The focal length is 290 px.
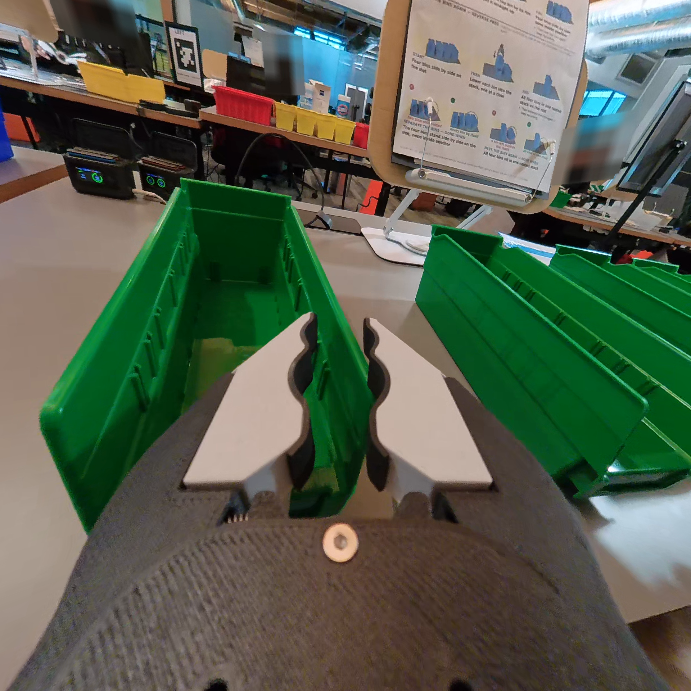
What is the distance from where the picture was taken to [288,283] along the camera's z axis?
0.256 metres

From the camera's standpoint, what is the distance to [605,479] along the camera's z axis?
0.171m

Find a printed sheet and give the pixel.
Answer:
(478,93)

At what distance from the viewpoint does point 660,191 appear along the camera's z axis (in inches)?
45.73

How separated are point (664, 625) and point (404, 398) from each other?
0.791ft

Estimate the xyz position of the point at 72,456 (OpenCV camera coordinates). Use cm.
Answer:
(-8.2, 3.3, 8.7)

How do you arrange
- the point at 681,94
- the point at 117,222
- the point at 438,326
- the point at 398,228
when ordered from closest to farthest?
the point at 438,326 → the point at 117,222 → the point at 398,228 → the point at 681,94

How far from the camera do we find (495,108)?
42.2cm

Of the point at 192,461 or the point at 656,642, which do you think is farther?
the point at 656,642

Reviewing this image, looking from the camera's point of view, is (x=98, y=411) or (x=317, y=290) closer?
(x=98, y=411)

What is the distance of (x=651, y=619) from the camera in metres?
0.171

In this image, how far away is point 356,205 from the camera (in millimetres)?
3570

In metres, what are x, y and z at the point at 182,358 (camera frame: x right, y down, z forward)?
(-0.114, 0.009, 0.203)

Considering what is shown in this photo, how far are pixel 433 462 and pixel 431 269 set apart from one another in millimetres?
331

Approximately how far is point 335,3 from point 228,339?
7.432 meters

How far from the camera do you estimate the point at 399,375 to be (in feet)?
0.310

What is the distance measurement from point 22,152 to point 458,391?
0.832 metres

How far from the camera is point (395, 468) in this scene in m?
0.070
